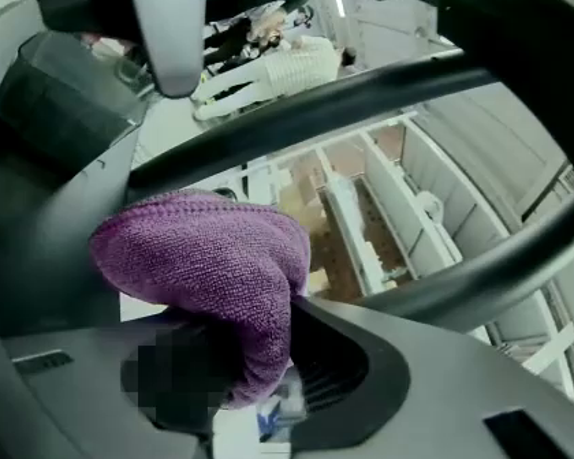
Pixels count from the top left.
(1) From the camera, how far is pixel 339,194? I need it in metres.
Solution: 1.417
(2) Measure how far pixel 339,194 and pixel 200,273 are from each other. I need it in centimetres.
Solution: 142.2
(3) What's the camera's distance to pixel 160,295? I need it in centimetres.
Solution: 7.9
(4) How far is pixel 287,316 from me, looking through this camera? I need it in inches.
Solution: 3.6
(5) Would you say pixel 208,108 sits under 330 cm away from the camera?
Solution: yes
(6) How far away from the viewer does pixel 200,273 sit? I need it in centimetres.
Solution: 7.8
